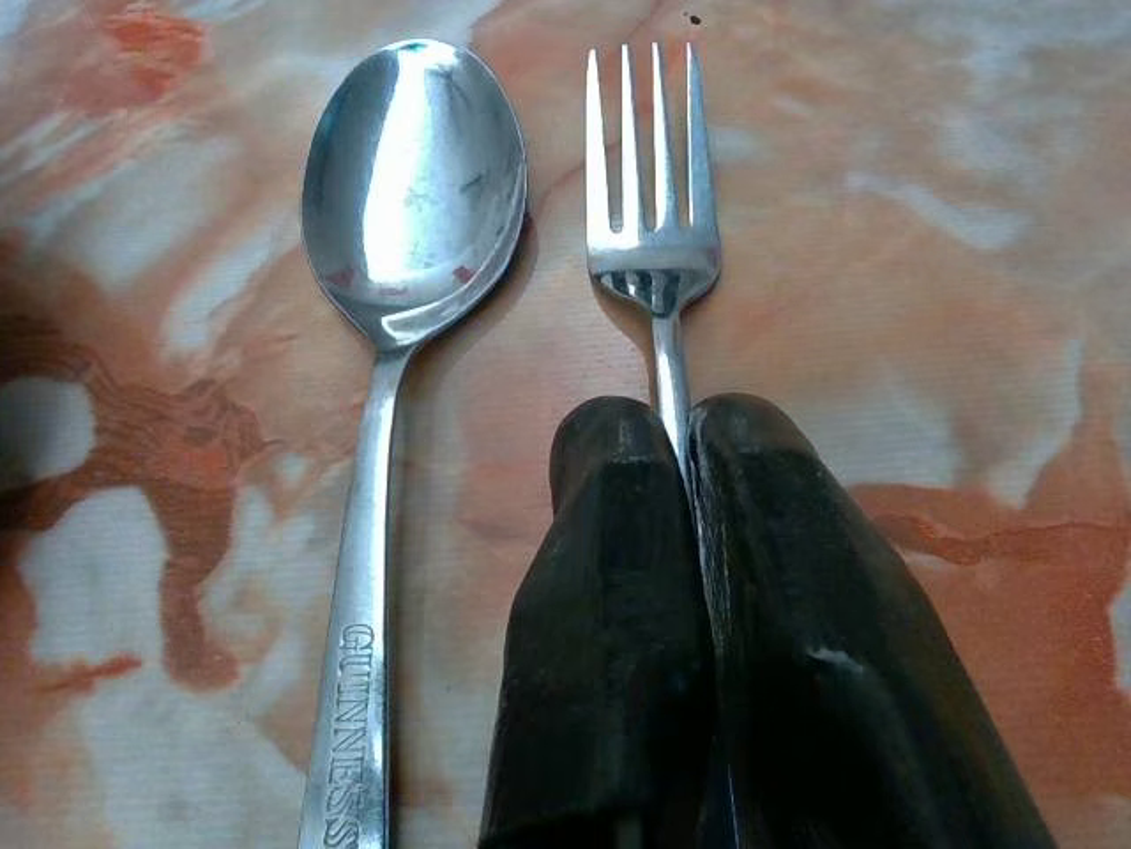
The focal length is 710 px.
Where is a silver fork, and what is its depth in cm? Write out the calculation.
Pixel: (661, 266)
Edges: (589, 263), (720, 260)
Size in the image = sqrt((720 - 589)^2 + (263 - 260)^2) = 131 px
Real size ≈ 2.4 cm
Depth = focal length * real size / size in the image = 710 * 2.4 / 131 = 13.0 cm
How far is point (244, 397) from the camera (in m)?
0.127
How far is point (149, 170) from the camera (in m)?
0.160
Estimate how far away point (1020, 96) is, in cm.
14.4
